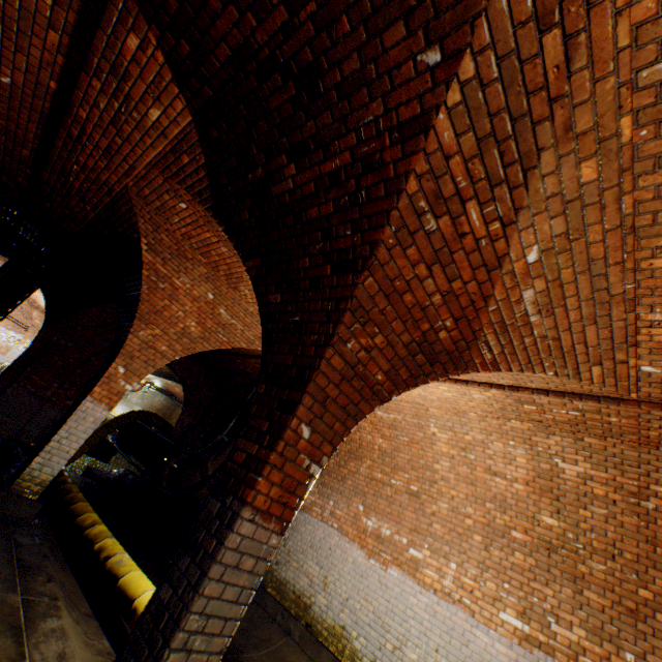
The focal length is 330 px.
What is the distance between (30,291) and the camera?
39.3 ft

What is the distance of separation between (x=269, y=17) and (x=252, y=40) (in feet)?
0.67

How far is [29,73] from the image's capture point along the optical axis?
3.39 metres

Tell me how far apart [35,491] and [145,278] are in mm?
3782

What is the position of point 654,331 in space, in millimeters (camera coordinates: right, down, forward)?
(2604, 4, 2666)

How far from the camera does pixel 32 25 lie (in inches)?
112

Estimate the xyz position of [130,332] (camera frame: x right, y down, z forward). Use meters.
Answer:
(-3.60, 0.03, 5.95)

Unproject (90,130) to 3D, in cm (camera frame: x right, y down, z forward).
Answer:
(-267, -222, 368)

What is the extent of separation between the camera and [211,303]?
602cm

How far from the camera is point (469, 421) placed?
5.42m

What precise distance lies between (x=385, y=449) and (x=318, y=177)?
231 inches

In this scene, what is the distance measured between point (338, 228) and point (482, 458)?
4872mm

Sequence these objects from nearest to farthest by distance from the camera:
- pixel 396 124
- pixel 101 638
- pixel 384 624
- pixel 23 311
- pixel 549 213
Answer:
pixel 396 124 < pixel 549 213 < pixel 101 638 < pixel 384 624 < pixel 23 311

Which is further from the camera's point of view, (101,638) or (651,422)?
(101,638)

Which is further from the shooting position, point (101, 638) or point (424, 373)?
point (101, 638)

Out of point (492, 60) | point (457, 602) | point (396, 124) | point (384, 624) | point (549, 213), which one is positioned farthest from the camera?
point (384, 624)

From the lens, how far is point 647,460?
13.1ft

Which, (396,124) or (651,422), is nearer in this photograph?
(396,124)

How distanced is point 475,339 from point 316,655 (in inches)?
252

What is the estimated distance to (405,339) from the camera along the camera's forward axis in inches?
110

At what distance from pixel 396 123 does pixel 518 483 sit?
216 inches

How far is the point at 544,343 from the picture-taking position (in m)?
3.04

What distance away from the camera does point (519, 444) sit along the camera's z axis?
5.01 m
